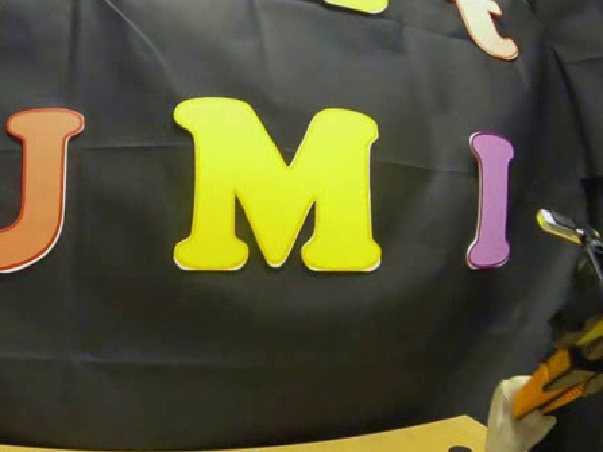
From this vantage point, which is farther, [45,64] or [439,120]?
[439,120]

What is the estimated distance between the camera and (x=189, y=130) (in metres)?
0.617

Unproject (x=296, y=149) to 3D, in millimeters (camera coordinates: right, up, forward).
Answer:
(-3, 135, 674)

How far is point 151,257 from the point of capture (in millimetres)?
598

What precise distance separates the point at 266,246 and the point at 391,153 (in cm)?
29.8

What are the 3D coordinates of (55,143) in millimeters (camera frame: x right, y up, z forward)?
(-354, 154, 564)

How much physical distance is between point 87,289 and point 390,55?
72.3 cm

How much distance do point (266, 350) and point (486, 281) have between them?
499 mm

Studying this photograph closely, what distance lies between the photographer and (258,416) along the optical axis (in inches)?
26.20

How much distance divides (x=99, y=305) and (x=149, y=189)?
212mm

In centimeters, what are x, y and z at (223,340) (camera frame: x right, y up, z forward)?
(-11.6, -20.1, 63.9)

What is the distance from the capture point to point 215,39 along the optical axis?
643 mm

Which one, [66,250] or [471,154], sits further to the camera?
[471,154]

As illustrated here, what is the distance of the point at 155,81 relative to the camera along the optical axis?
0.609m

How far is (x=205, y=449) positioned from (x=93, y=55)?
772 mm

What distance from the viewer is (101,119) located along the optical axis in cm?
58.9

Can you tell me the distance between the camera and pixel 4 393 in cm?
50.8

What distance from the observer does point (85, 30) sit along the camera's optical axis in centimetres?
58.4

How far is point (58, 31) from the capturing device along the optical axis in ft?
1.869

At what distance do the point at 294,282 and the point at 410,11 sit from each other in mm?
695
